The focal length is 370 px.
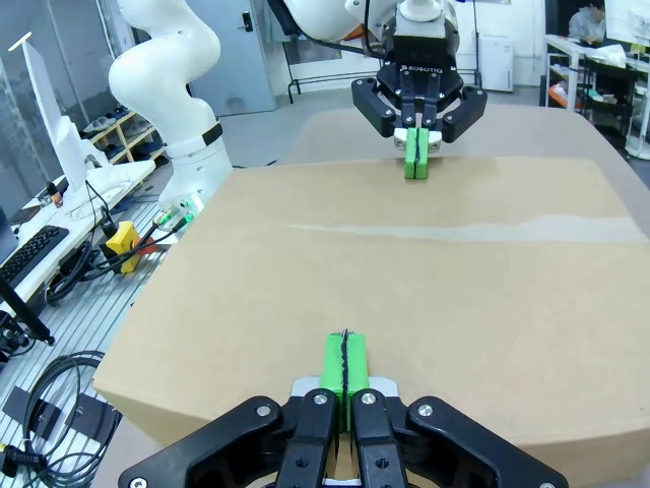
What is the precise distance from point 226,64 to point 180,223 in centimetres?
326.8

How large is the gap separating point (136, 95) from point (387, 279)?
1.664 ft

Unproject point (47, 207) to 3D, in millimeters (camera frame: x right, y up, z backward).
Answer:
(-864, 138, -903)

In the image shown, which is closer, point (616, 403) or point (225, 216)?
point (616, 403)

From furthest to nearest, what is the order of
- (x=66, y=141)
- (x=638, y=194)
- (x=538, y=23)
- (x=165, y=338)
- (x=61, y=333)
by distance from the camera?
(x=538, y=23)
(x=66, y=141)
(x=61, y=333)
(x=638, y=194)
(x=165, y=338)

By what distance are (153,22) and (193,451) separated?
65.3 centimetres

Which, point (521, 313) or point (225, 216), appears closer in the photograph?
point (521, 313)

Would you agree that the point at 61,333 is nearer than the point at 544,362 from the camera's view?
No

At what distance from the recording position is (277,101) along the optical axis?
3811 mm

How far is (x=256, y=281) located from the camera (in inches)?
8.13

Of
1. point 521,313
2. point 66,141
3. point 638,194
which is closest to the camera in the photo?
point 521,313

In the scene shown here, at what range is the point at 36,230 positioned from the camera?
0.813 m

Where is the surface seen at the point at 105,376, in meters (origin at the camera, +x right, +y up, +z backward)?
(-0.121, -0.068, -0.169)

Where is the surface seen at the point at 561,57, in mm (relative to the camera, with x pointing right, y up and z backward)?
(1945, 1609, -2284)

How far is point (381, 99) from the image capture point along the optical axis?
12.57 inches

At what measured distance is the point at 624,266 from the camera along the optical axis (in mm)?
160

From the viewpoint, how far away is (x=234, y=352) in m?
0.169

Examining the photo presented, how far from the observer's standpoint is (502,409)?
0.122 metres

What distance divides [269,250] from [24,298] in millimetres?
702

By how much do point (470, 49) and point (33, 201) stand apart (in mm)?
3822

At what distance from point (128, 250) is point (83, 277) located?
4.71 inches

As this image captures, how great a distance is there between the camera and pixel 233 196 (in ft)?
0.990

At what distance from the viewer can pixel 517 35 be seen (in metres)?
2.919
